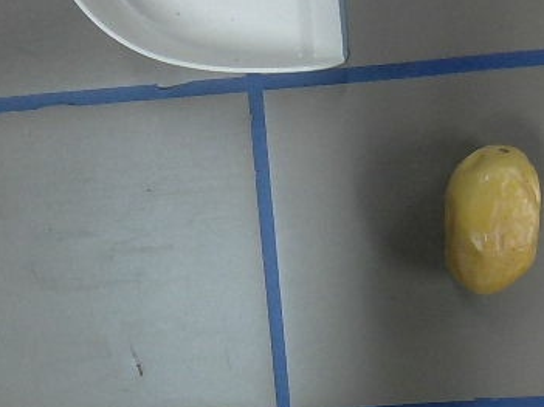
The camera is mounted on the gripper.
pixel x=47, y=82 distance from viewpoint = 0.49 meters.
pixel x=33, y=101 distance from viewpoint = 0.49 meters.
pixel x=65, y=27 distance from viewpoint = 0.48 meters.
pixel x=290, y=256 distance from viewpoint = 0.49 meters.
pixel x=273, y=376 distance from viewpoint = 0.49 meters.
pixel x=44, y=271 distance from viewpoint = 0.51 meters.
